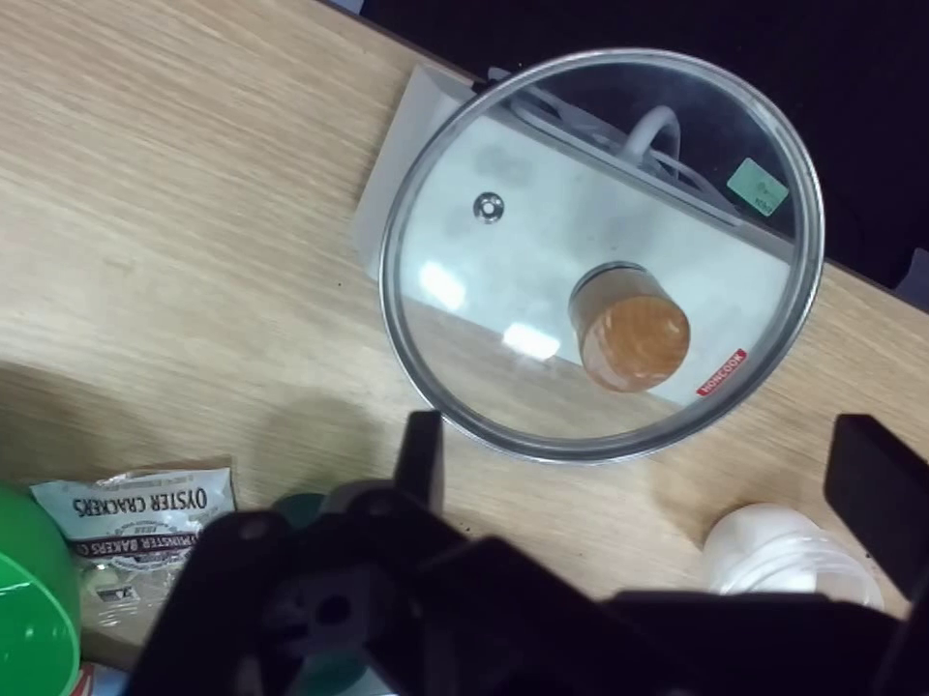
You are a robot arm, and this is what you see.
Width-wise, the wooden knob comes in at 3.5 cm.
